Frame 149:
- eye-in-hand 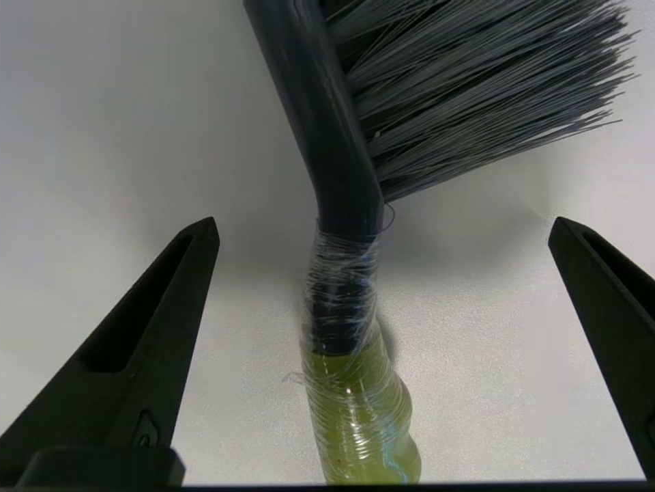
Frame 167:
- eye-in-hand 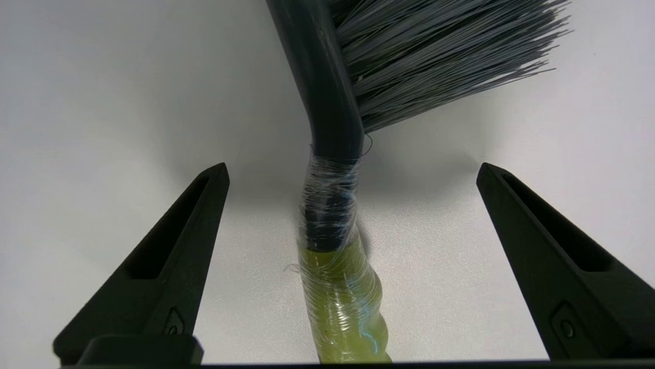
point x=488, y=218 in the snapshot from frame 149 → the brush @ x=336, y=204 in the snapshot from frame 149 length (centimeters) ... 5.9
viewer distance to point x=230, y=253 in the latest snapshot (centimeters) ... 13.9
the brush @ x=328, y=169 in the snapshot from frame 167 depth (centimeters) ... 10.0
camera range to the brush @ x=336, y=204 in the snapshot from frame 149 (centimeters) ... 9.9
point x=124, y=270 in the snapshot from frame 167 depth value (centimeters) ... 7.3
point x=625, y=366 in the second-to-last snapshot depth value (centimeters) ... 8.3
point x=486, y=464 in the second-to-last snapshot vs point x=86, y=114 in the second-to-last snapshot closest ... point x=86, y=114 in the second-to-last snapshot
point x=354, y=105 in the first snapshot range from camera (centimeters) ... 9.2
